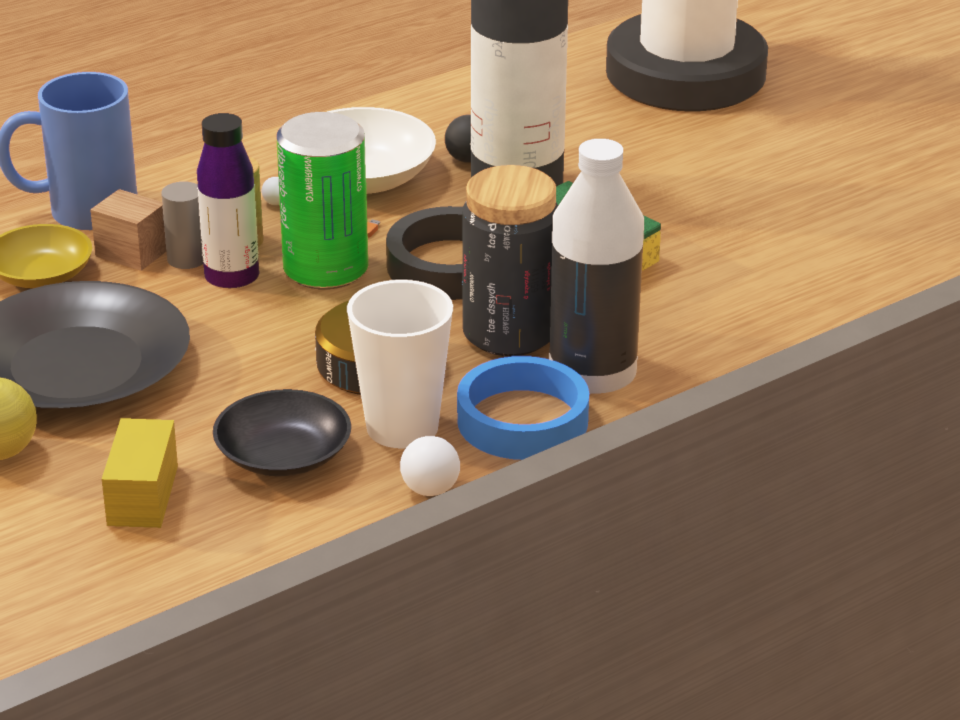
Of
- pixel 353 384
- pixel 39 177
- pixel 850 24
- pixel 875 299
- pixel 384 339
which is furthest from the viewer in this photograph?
pixel 39 177

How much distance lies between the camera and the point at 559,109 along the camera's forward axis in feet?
5.928

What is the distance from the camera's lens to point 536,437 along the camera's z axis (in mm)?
1549

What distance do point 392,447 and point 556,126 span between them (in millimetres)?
366

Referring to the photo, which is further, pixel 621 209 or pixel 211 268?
pixel 211 268

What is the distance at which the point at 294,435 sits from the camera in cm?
157.4

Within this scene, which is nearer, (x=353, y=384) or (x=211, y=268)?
(x=353, y=384)

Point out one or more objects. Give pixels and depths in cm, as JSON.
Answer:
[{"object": "mug", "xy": [78, 144], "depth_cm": 176.9}, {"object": "bottle", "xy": [227, 204], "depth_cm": 170.0}]

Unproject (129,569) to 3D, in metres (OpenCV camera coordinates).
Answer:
(-0.224, 0.134, 1.458)

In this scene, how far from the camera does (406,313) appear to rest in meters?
1.572

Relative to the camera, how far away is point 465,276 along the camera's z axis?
64.78 inches

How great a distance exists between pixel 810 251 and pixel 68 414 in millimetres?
593

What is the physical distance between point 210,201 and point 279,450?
0.238 metres

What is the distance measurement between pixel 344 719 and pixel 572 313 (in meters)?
0.480

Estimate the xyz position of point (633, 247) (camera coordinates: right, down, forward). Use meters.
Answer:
(0.106, -0.078, 1.569)

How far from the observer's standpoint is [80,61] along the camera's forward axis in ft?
13.561

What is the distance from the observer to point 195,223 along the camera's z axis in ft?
5.727

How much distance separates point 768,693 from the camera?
141.5cm
